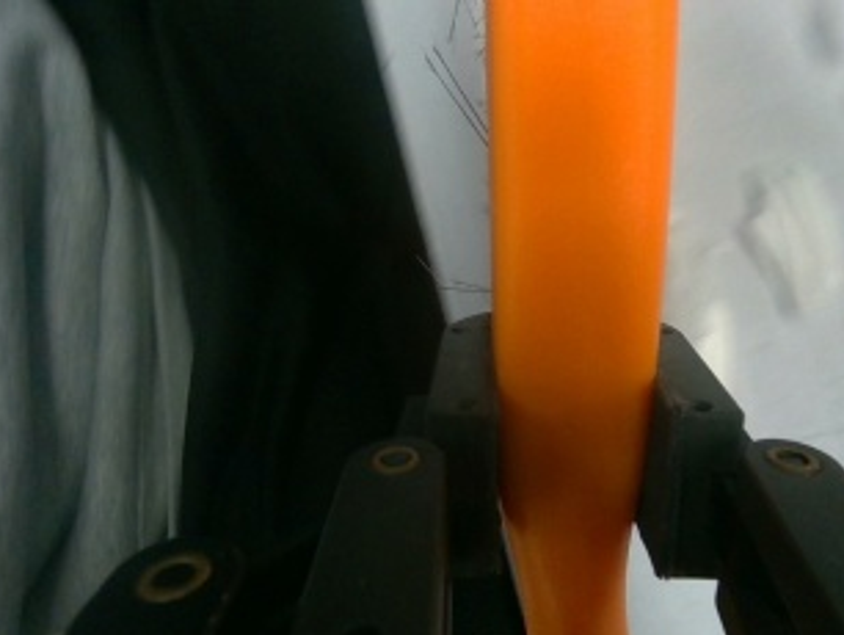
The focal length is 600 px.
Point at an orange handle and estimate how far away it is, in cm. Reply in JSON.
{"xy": [580, 53], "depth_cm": 6.9}
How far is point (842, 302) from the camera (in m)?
0.178
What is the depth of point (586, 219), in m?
0.074
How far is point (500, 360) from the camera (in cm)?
8.4
